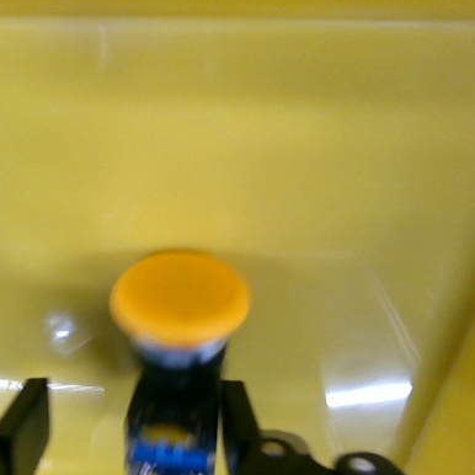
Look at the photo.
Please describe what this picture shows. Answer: The picture shows a dark object with a rounded orange top and a partly blue lower section against a glossy yellow surface, with black gripper parts visible along the bottom edge.
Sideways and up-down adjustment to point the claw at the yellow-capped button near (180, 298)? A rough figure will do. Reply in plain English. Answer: You'd go 13 mm to the right and 43 mm up.
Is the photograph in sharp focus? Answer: No, the photograph is noticeably blurry.
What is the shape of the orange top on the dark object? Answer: The orange top is round, like a disc.
